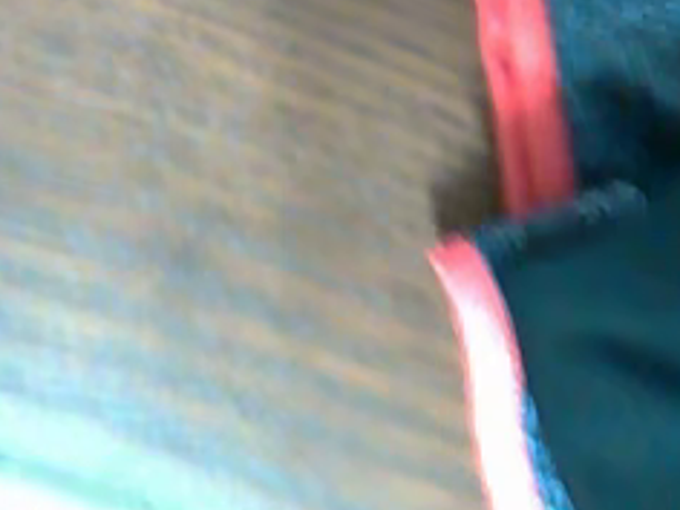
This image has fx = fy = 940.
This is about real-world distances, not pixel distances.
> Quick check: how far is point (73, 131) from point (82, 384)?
2.1 inches
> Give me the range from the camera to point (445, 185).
8.3 inches
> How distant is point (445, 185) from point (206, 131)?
2.1 inches
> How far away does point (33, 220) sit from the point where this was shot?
8.0 inches
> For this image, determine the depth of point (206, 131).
8.1 inches
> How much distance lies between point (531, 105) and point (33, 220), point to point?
4.2 inches
